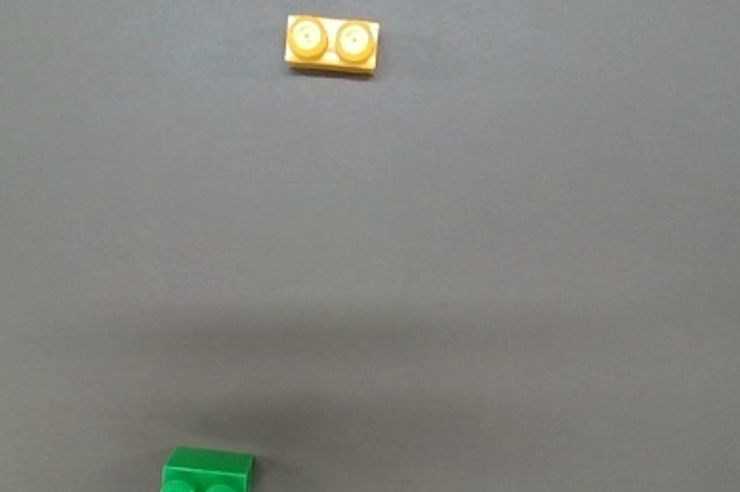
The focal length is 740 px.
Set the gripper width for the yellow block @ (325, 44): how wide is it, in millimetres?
33 millimetres
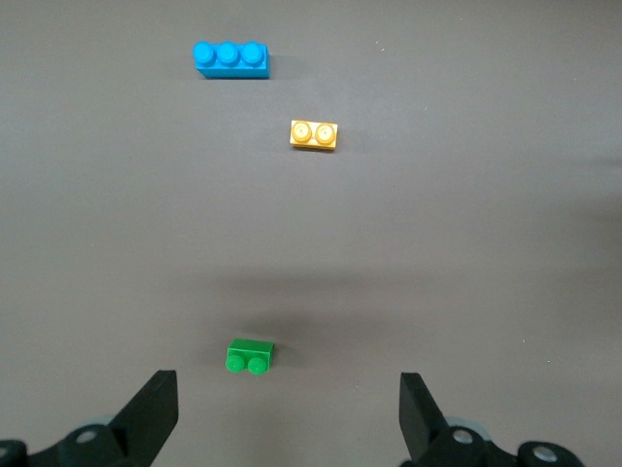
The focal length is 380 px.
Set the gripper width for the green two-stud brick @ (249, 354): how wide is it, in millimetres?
63 millimetres
